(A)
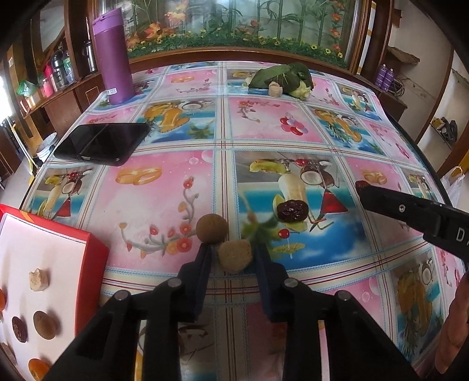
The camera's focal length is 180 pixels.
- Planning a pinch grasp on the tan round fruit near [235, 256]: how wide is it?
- around 23 millimetres
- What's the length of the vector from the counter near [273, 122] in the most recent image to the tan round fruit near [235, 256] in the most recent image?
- around 194 millimetres
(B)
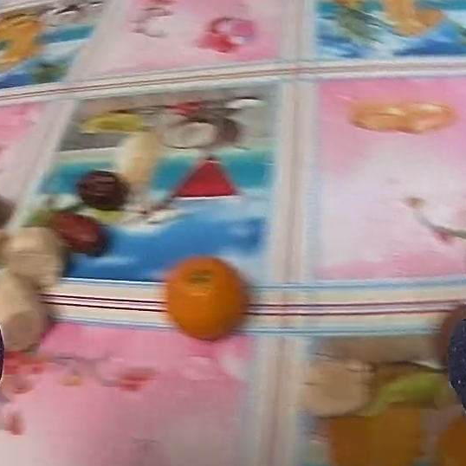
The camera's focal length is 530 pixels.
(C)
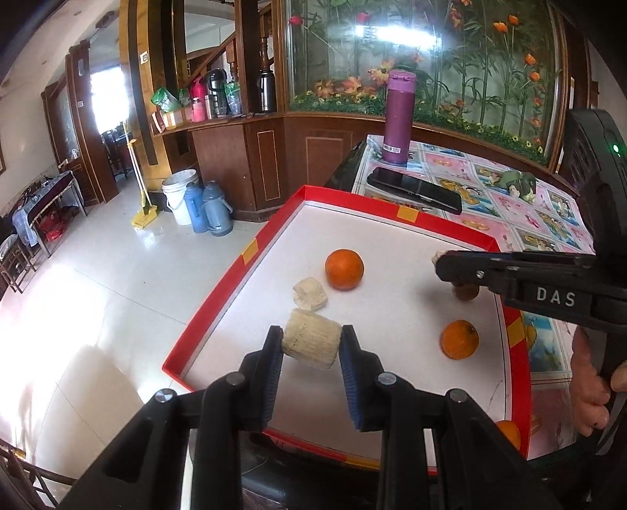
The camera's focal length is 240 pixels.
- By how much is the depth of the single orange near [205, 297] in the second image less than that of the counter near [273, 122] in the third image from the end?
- 47 millimetres
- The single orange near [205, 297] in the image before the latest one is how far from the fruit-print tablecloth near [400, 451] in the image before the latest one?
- around 87 millimetres
